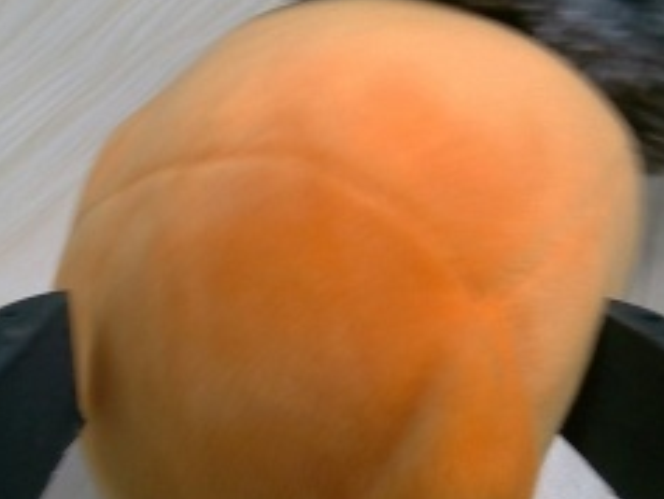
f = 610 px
Taking depth into account, what's the distance between the spot at <119, 396> and the spot at <379, 410>?
1: 3.9 cm
2: 0.4 cm
3: 0.9 cm
4: 1.9 cm
1
Tell me how far into the scene the spot at <410, 346> sits, measured from the camera.
1: 7.3 cm
2: 4.9 cm
3: 10.8 cm
1
distance camera the spot at <379, 410>
1: 11.6 cm
2: 7.3 cm
3: 29.5 cm
4: 18.5 cm
2
